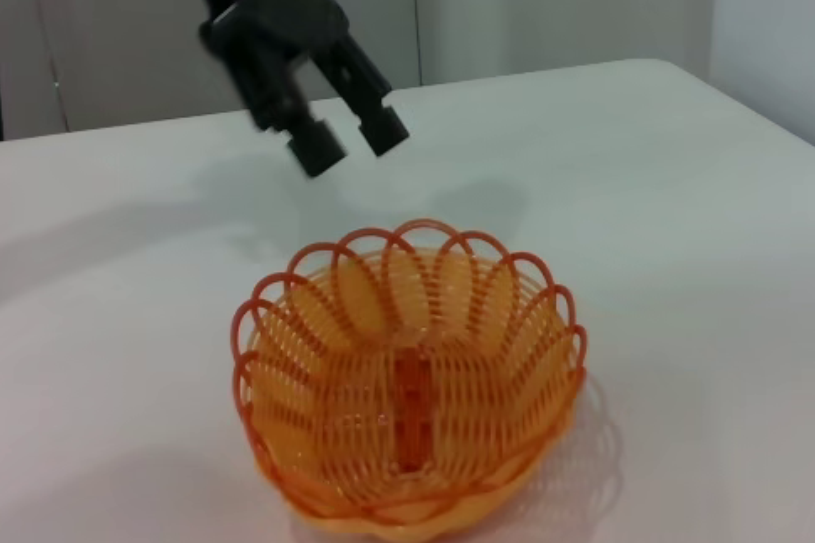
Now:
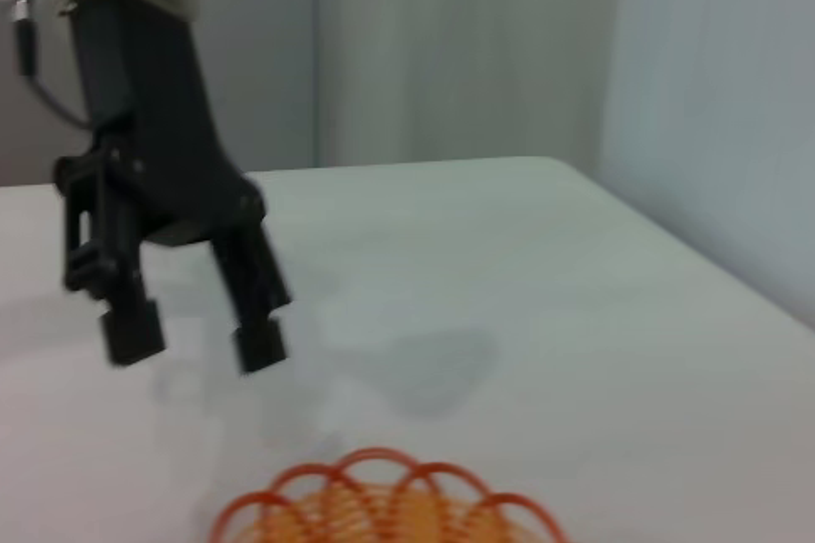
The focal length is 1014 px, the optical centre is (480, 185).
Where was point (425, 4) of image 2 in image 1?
out of view
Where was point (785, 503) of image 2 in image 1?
out of view
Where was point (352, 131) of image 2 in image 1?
[452, 52]
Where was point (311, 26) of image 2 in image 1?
out of view
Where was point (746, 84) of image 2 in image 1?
out of view
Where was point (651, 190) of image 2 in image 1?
[765, 94]
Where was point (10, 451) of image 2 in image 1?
[124, 394]
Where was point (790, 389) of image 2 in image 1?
out of view
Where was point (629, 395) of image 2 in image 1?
[748, 314]
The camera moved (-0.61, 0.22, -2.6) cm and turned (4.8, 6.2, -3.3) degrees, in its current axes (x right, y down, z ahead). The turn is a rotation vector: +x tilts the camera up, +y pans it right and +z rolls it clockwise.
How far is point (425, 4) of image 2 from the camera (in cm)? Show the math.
In image 1: out of view, so can't triangulate
Estimated depth ≈ 145.7 cm
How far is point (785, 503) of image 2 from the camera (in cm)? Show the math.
In image 1: out of view, so can't triangulate
Estimated depth ≈ 48.5 cm
